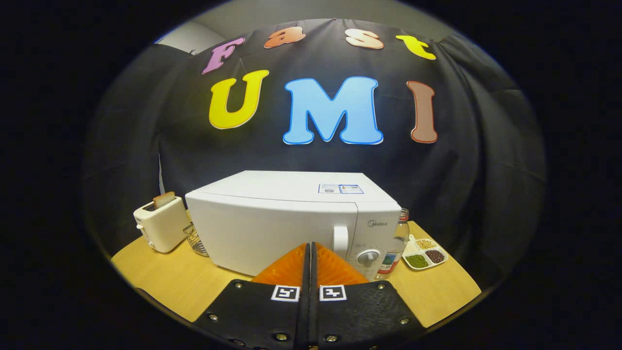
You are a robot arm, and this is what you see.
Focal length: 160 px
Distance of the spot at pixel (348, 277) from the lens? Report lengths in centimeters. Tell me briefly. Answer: Somewhere near 8.3cm.
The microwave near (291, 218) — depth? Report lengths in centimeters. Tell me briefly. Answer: Roughly 21.5cm.
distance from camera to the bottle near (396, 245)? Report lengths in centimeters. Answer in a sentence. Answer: It's about 25.2cm away.
